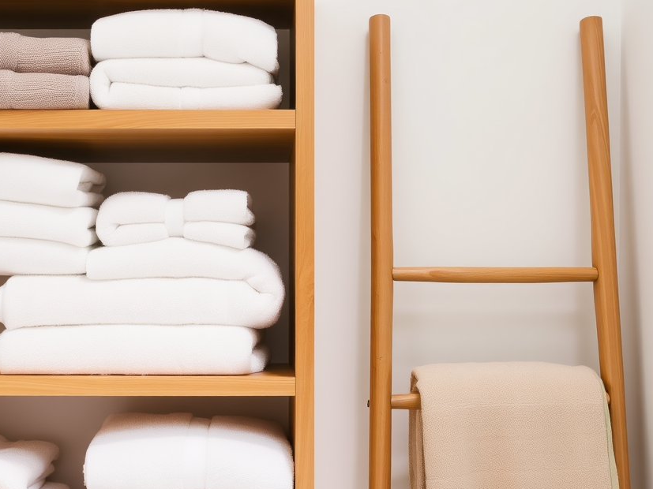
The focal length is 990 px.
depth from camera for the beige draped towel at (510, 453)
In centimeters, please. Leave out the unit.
127.4

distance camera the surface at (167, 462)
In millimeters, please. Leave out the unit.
1222

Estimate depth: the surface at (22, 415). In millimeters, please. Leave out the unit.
1414

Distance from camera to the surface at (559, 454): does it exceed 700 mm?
yes

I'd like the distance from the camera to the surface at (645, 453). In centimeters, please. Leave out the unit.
136.1

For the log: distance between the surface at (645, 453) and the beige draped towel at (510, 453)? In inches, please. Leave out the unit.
8.9

